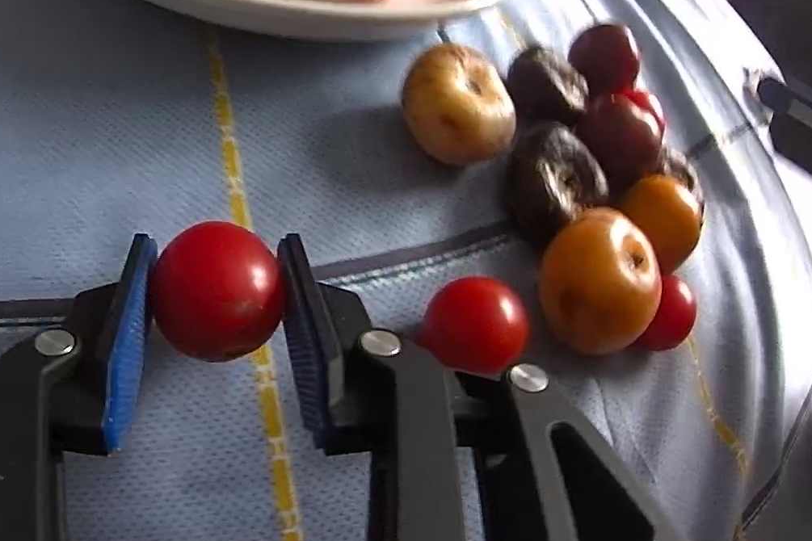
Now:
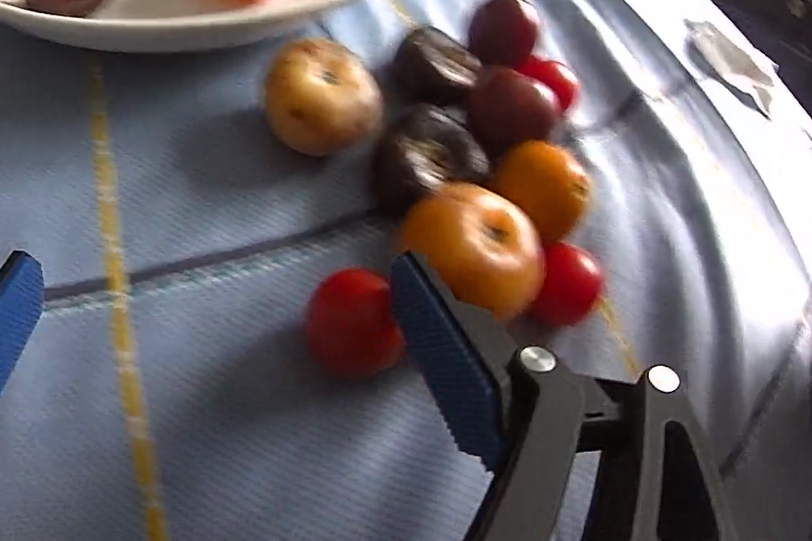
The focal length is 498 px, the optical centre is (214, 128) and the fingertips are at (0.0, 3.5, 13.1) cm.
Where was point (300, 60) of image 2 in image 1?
[449, 65]
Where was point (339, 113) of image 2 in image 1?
[486, 124]
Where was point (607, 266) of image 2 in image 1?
[695, 299]
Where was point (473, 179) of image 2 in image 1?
[609, 204]
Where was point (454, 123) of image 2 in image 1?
[581, 146]
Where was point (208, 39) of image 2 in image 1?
[338, 30]
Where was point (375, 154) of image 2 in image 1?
[508, 169]
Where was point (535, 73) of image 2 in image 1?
[640, 104]
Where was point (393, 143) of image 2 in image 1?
[529, 160]
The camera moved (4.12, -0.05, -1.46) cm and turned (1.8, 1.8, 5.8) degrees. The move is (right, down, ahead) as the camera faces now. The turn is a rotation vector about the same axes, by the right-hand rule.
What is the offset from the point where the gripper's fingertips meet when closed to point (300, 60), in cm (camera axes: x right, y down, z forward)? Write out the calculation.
Same point in image 1: (449, 65)
Lens distortion: too large to triangulate
Depth by eye: about 17.0 cm
Right of the camera = (x - centre x) * depth / focal length = (300 - 214) * 17.0 / 498 = 2.9 cm
Down from the camera = (y - centre y) * depth / focal length = (60 - 128) * 17.0 / 498 = -2.3 cm
Offset = (right, down, depth) - fingertips = (2.9, -2.3, 17.0) - (0.0, 3.5, 13.1) = (2.9, -5.8, 3.9) cm
Between the fingers? no
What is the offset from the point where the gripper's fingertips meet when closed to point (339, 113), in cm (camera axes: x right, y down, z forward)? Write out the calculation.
Same point in image 1: (486, 124)
Lens distortion: too large to triangulate
Depth by eye: about 16.2 cm
Right of the camera = (x - centre x) * depth / focal length = (339 - 214) * 16.2 / 498 = 4.1 cm
Down from the camera = (y - centre y) * depth / focal length = (113 - 128) * 16.2 / 498 = -0.5 cm
Offset = (right, down, depth) - fingertips = (4.1, -0.5, 16.2) - (0.0, 3.5, 13.1) = (4.1, -4.0, 3.1) cm
Between the fingers? no
